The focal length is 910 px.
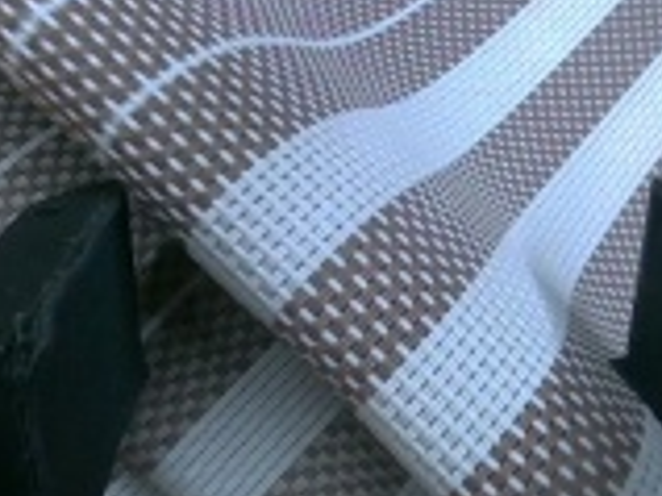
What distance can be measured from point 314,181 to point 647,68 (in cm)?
9.2

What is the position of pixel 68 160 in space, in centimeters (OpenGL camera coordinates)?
(-3.3, 1.1, -11.3)

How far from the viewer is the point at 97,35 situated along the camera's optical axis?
0.340 ft

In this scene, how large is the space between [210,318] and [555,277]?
0.051 metres

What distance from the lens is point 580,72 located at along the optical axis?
0.158 meters

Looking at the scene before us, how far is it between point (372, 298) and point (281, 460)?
0.023 metres

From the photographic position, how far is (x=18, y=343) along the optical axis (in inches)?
2.78

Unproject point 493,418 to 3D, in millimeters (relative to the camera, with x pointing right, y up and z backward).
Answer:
(17, -18, -95)

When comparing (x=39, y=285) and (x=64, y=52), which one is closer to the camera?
(x=39, y=285)

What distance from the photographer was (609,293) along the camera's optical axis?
13.4cm

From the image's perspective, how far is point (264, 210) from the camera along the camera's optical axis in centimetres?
9.2

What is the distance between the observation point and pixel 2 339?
0.070m

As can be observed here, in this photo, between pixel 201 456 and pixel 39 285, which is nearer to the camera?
pixel 39 285

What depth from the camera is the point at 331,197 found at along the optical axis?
0.094 metres

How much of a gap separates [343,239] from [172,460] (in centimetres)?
3.2

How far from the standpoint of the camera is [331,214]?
9.5 cm

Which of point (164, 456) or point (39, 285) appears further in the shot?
point (164, 456)

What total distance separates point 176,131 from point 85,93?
12 millimetres

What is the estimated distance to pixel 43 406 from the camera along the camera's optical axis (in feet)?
0.241

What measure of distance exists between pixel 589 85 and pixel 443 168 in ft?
0.142

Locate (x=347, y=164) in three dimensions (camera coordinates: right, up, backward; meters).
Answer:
(0.002, 0.009, -0.097)
